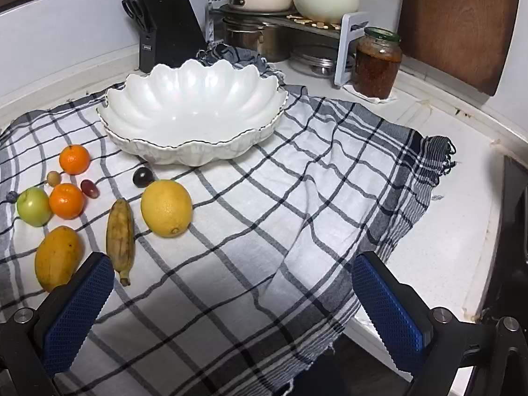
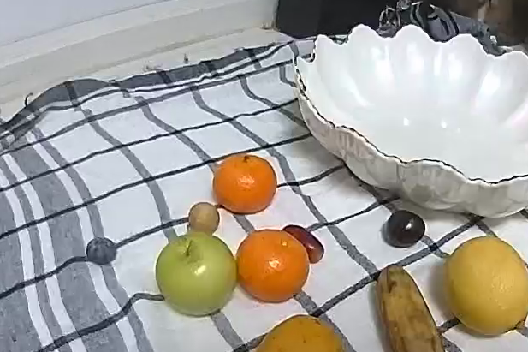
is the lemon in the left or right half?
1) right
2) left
1) right
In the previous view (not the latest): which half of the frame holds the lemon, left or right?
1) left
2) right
1) left
